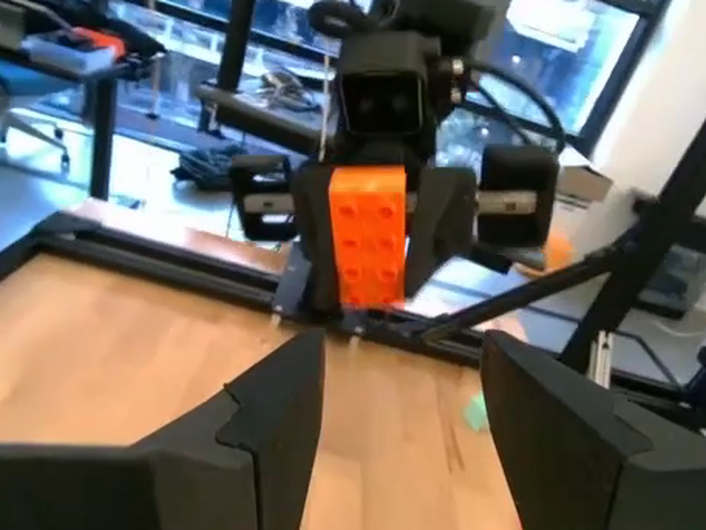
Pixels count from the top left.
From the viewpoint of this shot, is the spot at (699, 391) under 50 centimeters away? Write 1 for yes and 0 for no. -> 0
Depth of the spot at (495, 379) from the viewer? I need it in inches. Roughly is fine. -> 4 inches or so.
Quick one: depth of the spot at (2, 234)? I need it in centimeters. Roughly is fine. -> Somewhere near 214 centimeters.
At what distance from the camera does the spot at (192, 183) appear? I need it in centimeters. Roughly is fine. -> Roughly 301 centimeters from the viewpoint.
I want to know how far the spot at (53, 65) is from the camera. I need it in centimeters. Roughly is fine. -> The spot at (53, 65) sits about 169 centimeters away.
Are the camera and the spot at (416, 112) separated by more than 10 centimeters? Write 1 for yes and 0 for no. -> 1
